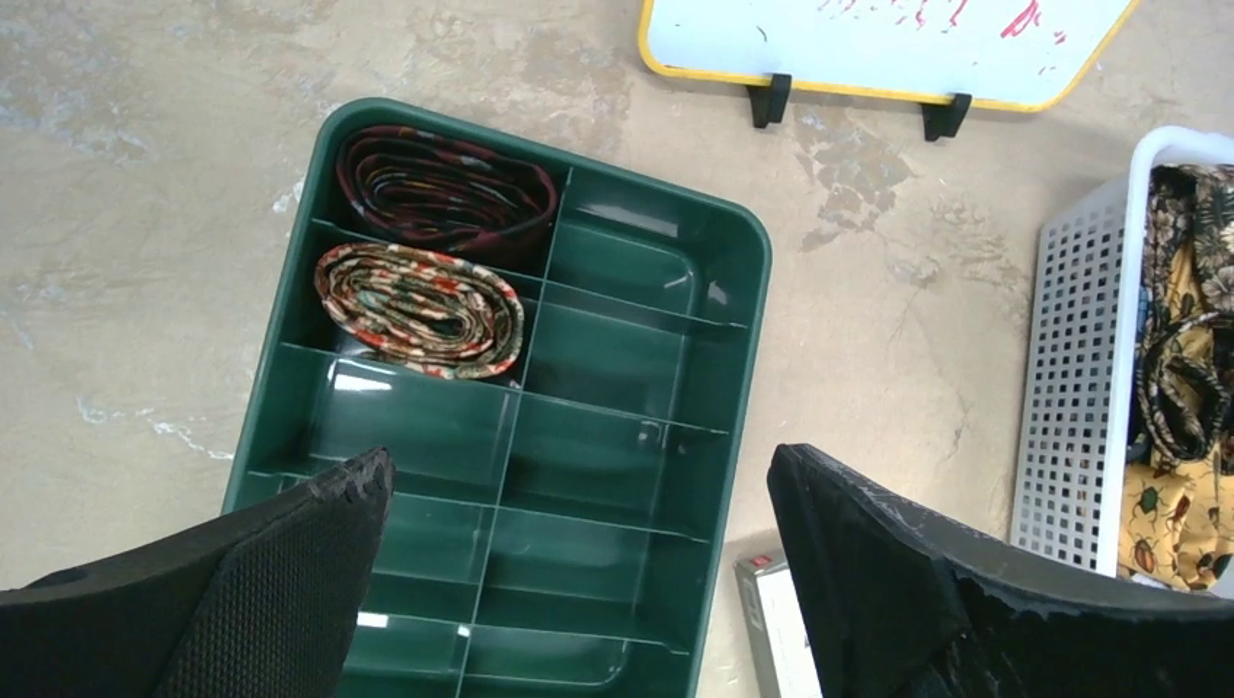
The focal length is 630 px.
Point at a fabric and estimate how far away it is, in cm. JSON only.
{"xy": [422, 304], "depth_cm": 31.8}
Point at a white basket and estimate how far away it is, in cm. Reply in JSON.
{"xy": [1081, 330], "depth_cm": 43.2}
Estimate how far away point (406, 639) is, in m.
0.36
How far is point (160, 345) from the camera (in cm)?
33.8
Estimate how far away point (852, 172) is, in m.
0.46
